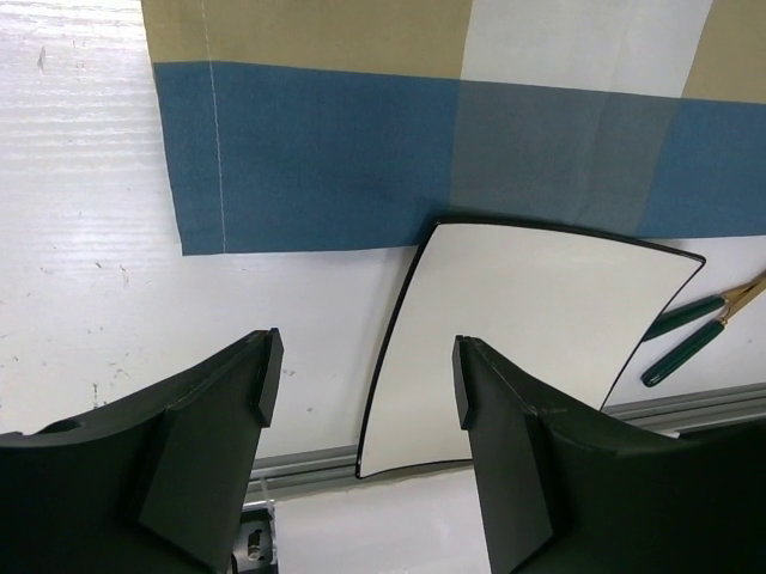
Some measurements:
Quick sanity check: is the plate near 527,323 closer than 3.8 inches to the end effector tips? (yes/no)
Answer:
no
